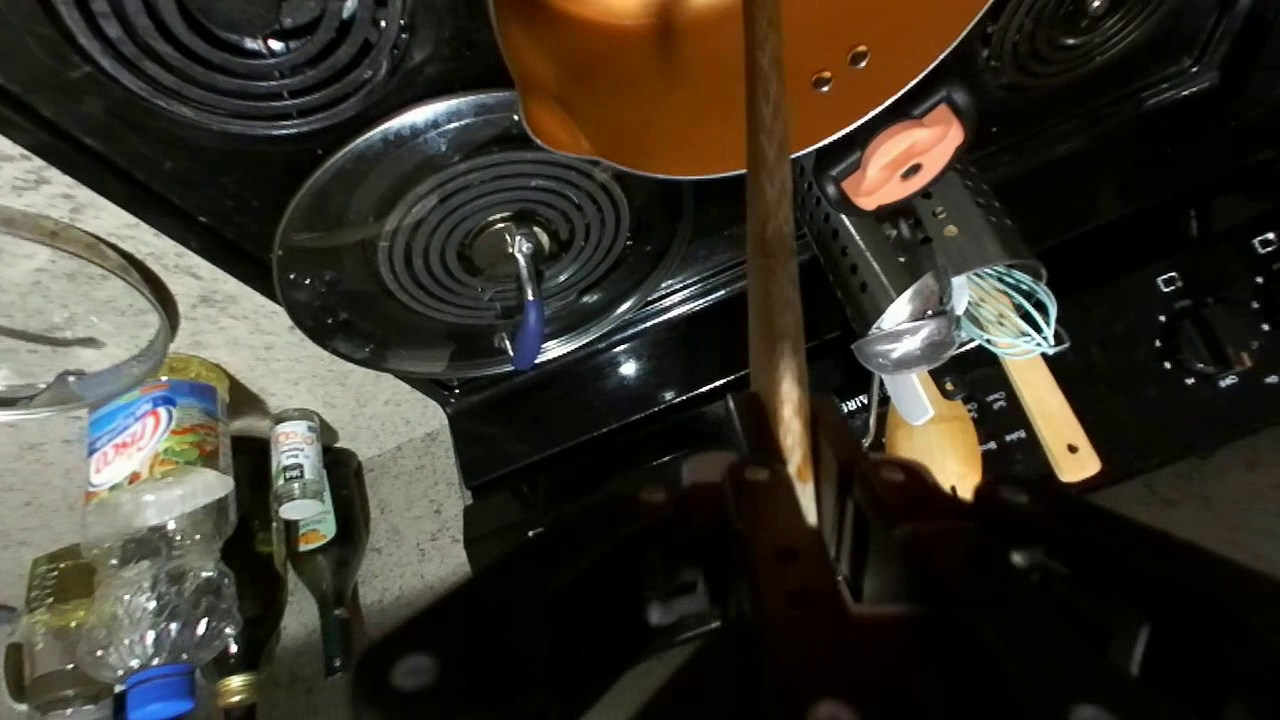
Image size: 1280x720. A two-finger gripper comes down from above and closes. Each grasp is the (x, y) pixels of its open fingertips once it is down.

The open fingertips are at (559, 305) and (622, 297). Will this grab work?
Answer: No

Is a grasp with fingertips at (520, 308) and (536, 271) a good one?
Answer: No

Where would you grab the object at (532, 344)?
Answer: [[494, 306], [547, 303]]

